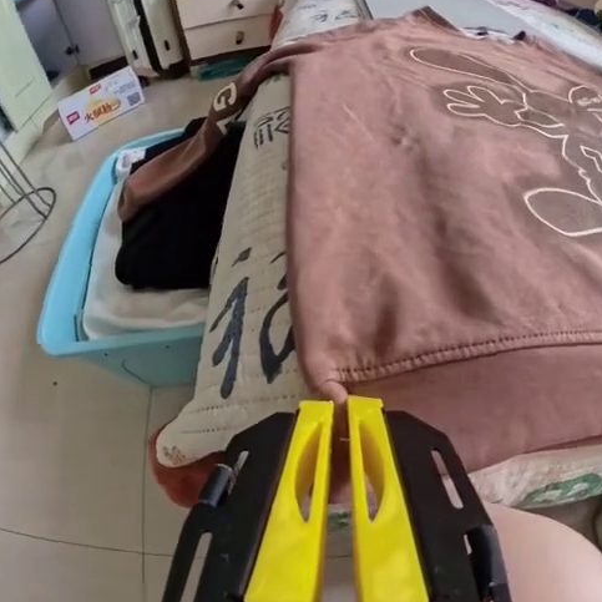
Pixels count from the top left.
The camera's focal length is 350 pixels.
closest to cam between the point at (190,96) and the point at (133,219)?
the point at (133,219)
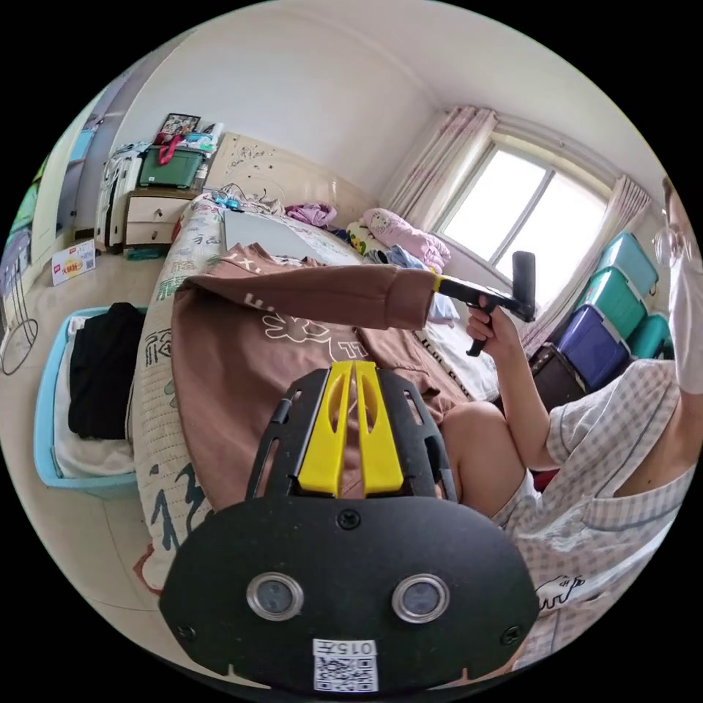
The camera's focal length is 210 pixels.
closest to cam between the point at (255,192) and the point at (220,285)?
the point at (220,285)
